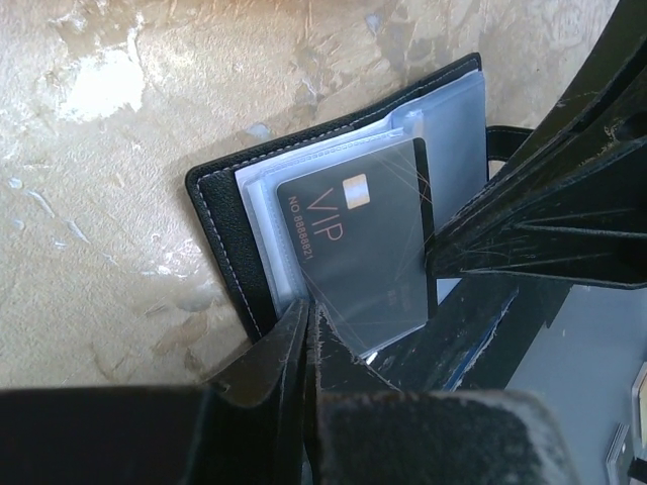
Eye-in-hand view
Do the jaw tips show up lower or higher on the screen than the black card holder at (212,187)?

lower

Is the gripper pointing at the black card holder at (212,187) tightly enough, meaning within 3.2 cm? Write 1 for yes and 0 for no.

0

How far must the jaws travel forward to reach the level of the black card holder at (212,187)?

around 0.5 in

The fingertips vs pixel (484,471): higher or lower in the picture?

higher

